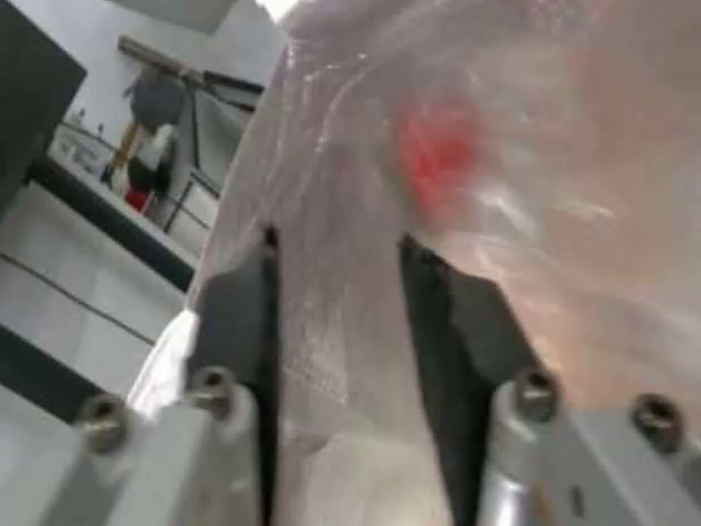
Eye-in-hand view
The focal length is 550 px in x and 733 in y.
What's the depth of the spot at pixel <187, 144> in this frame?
Roughly 2.068 m from the viewpoint.

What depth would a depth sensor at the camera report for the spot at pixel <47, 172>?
About 1.109 m from the camera.

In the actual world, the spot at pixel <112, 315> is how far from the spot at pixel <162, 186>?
They're about 0.788 m apart.

